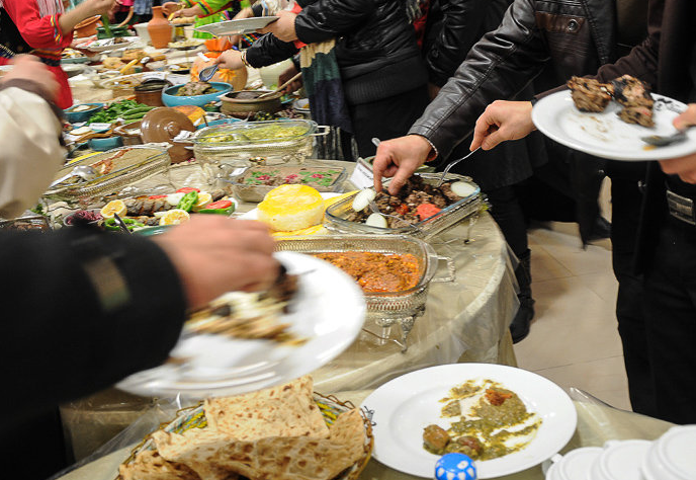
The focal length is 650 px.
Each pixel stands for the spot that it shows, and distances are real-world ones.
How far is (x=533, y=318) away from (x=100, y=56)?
453 centimetres

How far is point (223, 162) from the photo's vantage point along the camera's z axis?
2.55m

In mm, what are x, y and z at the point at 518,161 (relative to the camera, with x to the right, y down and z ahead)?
(850, -391, 3248)

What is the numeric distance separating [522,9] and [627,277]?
2.95 ft

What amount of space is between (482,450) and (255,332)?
53 cm

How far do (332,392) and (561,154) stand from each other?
2.62m

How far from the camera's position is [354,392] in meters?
1.40

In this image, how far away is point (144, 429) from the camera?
1.38m

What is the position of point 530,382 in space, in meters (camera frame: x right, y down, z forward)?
(0.38, 0.30, 1.35)

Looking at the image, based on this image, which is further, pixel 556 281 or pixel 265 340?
pixel 556 281

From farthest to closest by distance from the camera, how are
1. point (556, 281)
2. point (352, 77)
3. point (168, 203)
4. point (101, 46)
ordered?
point (101, 46)
point (556, 281)
point (352, 77)
point (168, 203)

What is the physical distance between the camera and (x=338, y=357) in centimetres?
149

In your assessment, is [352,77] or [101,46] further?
[101,46]

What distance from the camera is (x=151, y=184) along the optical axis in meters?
2.60

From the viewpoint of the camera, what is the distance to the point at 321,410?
1231 mm

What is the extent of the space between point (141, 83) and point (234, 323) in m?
3.72

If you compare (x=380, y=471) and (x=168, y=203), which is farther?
(x=168, y=203)

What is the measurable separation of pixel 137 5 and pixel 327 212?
7.16 m

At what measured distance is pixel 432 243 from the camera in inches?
75.9

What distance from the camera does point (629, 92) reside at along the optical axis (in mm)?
1391

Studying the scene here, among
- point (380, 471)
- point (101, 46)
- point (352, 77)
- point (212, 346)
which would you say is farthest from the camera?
point (101, 46)

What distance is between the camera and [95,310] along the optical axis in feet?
2.15

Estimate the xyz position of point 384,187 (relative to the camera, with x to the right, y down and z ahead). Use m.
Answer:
(0.11, -0.16, 2.01)
